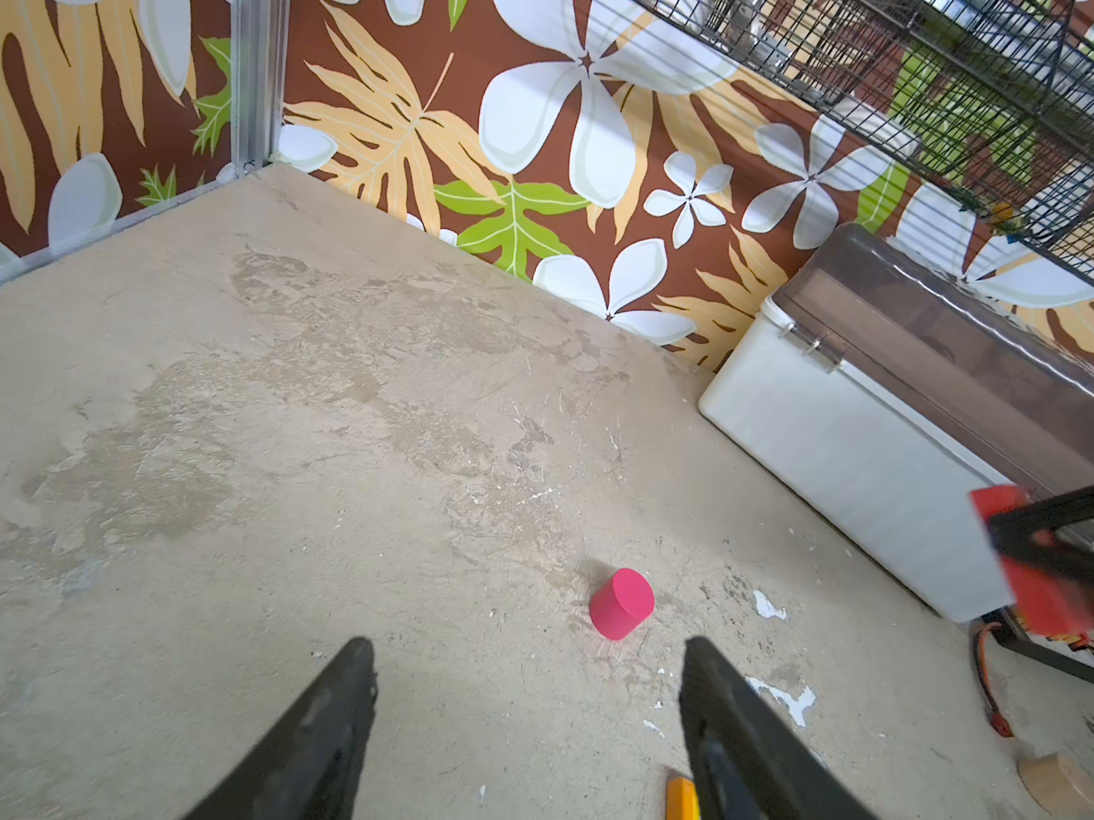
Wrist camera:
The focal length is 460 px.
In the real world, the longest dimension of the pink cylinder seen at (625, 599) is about 4.1 cm.
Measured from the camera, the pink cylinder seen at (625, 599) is 27.4 cm away.
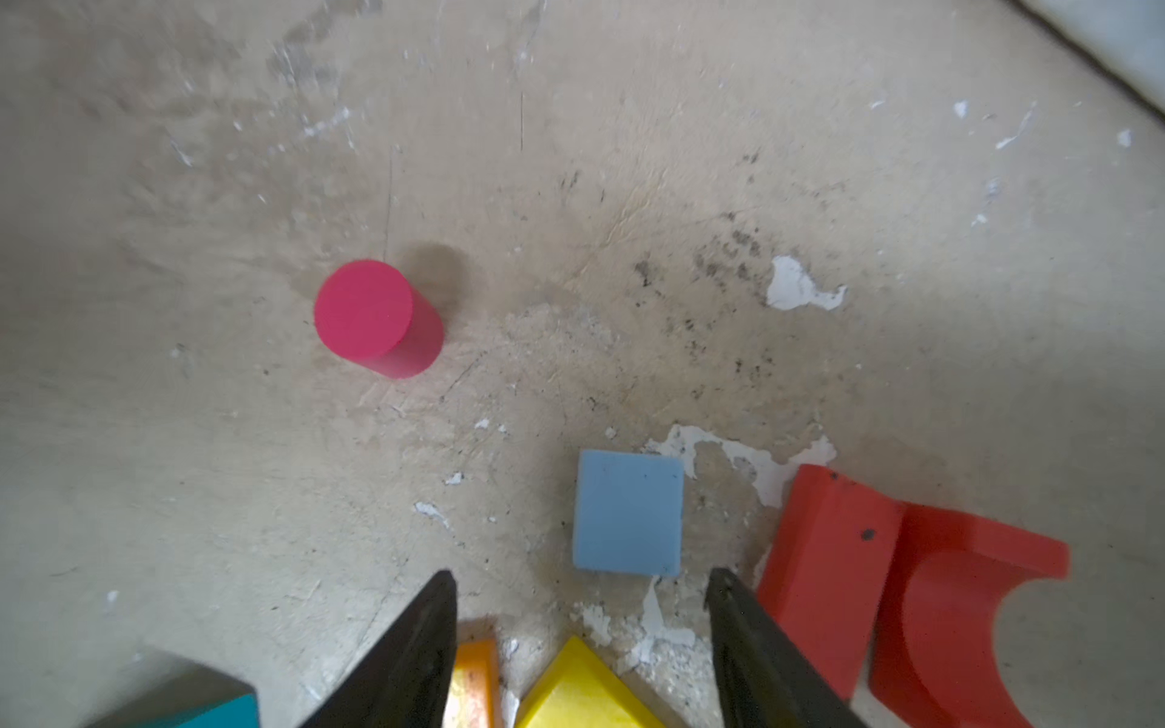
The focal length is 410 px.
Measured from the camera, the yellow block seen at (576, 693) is 12.1 cm away.
